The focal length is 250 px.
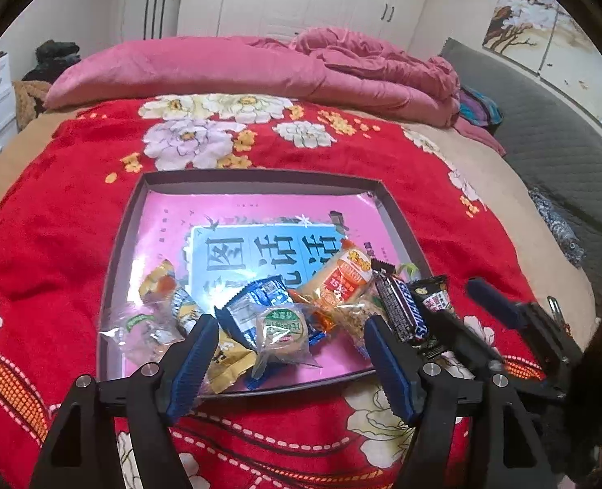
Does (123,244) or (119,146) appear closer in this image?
(123,244)

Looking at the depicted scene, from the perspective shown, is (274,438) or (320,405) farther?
(320,405)

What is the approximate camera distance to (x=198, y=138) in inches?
13.14

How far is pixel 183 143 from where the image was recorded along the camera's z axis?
323mm

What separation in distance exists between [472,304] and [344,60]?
2.287 ft

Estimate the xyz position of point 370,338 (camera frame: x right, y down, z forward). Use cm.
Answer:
(3.2, 4.2, 10.6)

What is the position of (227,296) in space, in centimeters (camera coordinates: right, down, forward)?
(-6.3, 4.5, 21.0)

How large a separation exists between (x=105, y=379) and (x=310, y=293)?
17.9 cm

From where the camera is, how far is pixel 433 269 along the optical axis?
0.947 ft

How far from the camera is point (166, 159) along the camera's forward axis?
30.1 centimetres

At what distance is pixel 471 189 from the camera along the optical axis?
0.431 meters

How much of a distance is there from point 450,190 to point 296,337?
0.427 meters

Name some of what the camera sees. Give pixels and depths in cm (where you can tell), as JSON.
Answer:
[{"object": "red flowered bedspread", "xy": [50, 234]}, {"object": "shallow grey tray", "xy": [129, 222], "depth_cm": 20.9}, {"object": "orange packet", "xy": [340, 283], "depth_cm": 21.5}, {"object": "blue packet", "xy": [254, 303], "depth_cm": 18.5}, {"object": "round green-labelled cake", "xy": [285, 334], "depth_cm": 15.2}]

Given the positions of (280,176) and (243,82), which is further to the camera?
(243,82)

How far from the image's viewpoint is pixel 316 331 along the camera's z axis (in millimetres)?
189

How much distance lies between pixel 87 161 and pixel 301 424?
1.418 ft

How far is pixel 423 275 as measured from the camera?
25.3cm

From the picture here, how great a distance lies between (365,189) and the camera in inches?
12.97
